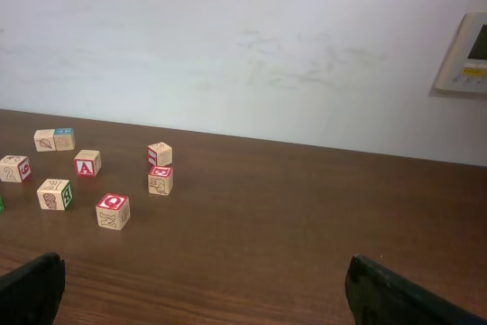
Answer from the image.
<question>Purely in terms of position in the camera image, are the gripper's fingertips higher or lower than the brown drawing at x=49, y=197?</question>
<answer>lower</answer>
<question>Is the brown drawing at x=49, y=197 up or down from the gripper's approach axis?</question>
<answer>down</answer>
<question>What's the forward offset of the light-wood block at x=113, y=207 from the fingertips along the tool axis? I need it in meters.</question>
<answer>about 0.221 m</answer>
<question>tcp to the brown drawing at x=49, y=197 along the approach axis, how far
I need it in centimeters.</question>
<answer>about 24.7 cm</answer>
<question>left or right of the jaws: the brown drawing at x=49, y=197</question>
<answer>left</answer>
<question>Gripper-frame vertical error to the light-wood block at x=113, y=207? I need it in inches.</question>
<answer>4.8 in down</answer>
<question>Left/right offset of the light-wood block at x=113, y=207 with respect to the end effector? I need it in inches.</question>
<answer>4.3 in to the left</answer>
